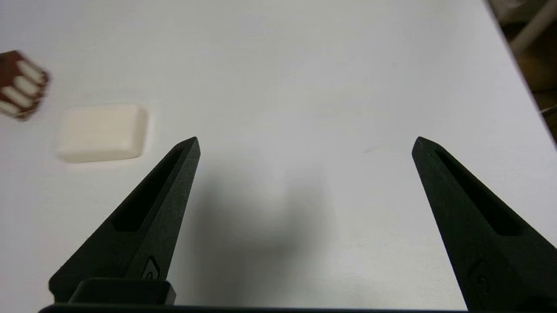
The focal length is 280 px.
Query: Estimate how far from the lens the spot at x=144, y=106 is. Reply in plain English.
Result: The distance between the lens and the spot at x=144, y=106 is 0.332 m.
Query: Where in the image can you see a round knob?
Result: I can't find the round knob in this picture.
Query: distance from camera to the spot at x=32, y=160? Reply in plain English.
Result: The estimated depth of the spot at x=32, y=160 from the camera is 0.304 m.
